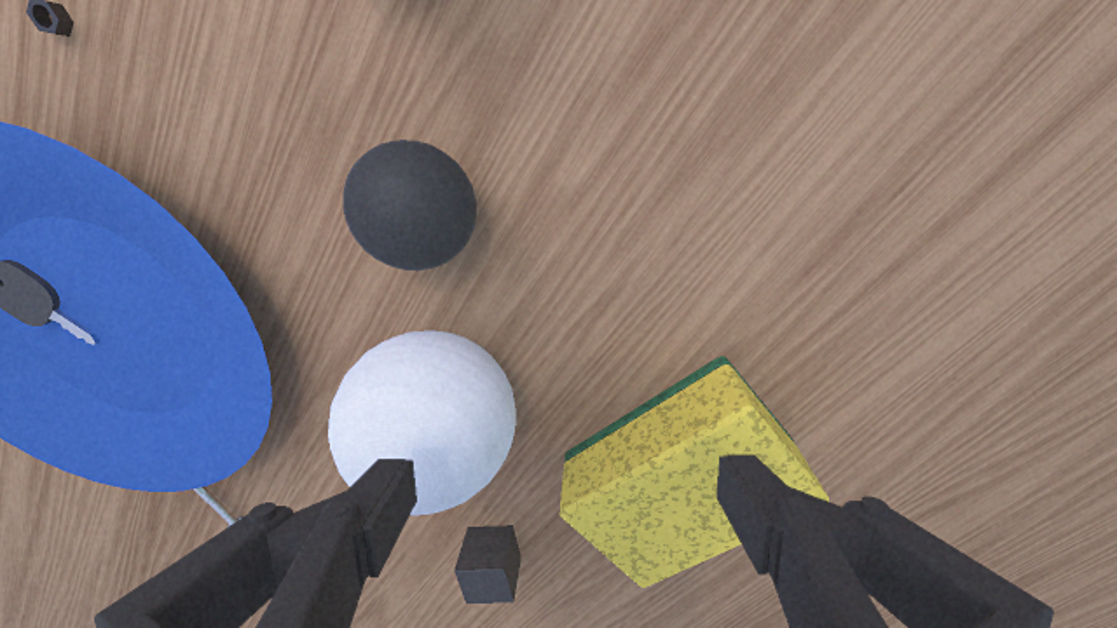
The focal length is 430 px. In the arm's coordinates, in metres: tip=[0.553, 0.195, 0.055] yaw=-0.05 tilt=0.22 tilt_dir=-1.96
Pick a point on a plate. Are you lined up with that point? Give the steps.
Plate: at (147, 320)
Going straight down, the gripper lands at: (577, 333)
Gap right in the image: about -0.194 m
Gap up in the image: about 0.004 m
Image right, in the arm's axes = (cos(yaw), sin(yaw)) = (cos(-0.05), sin(-0.05)) = (0.999, -0.050)
Image up, in the arm's axes = (-sin(yaw), cos(yaw)) = (0.050, 0.999)
Move = gap right * image right + gap up * image up = -0.194 * (0.999, -0.050) + 0.004 * (0.050, 0.999) = (-0.194, 0.014) m
New position = tip + move = (0.553, 0.195) + (-0.194, 0.014) = (0.359, 0.209) m
Distance to move = sqrt((-0.194)^2 + 0.014^2) = 0.195 m
Lined up (within 0.02 m)? 0.195 >= 0.02, so no
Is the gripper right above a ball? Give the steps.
Ball: at (424, 416)
Going straight down, the gripper lands at: (577, 333)
Gap right in the image: about -0.046 m
Gap up in the image: about 0.000 m
Image right, in the arm's axes = (cos(yaw), sin(yaw)) = (cos(-0.05), sin(-0.05)) = (0.999, -0.050)
Image up, in the arm's axes = (-sin(yaw), cos(yaw)) = (0.050, 0.999)
Move = gap right * image right + gap up * image up = -0.046 * (0.999, -0.050) + 0.000 * (0.050, 0.999) = (-0.046, 0.002) m
New position = tip + move = (0.553, 0.195) + (-0.046, 0.002) = (0.507, 0.197) m
Distance to move = sqrt((-0.046)^2 + 0.002^2) = 0.046 m
Lined up (within 0.02 m)? 0.046 >= 0.02, so no
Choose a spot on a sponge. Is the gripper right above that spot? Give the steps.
Sponge: at (671, 473)
Going straight down, the gripper lands at: (577, 333)
Gap right in the image: about 0.037 m
Gap up in the image: about -0.040 m
Image right, in the arm's axes = (cos(yaw), sin(yaw)) = (cos(-0.05), sin(-0.05)) = (0.999, -0.050)
Image up, in the arm's axes = (-sin(yaw), cos(yaw)) = (0.050, 0.999)
Move = gap right * image right + gap up * image up = 0.037 * (0.999, -0.050) + (-0.040) * (0.050, 0.999) = (0.035, -0.042) m
New position = tip + move = (0.553, 0.195) + (0.035, -0.042) = (0.588, 0.153) m
Distance to move = sqrt(0.035^2 + (-0.042)^2) = 0.055 m
Lined up (within 0.02 m)? 0.055 >= 0.02, so no
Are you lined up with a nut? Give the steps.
Nut: at (44, 21)
Going straight down, the gripper lands at: (577, 333)
Gap right in the image: about -0.184 m
Gap up in the image: about 0.118 m
Image right, in the arm's axes = (cos(yaw), sin(yaw)) = (cos(-0.05), sin(-0.05)) = (0.999, -0.050)
Image up, in the arm's axes = (-sin(yaw), cos(yaw)) = (0.050, 0.999)
Move = gap right * image right + gap up * image up = -0.184 * (0.999, -0.050) + 0.118 * (0.050, 0.999) = (-0.178, 0.127) m
New position = tip + move = (0.553, 0.195) + (-0.178, 0.127) = (0.375, 0.322) m
Distance to move = sqrt((-0.178)^2 + 0.127^2) = 0.219 m
Lined up (within 0.02 m)? 0.219 >= 0.02, so no
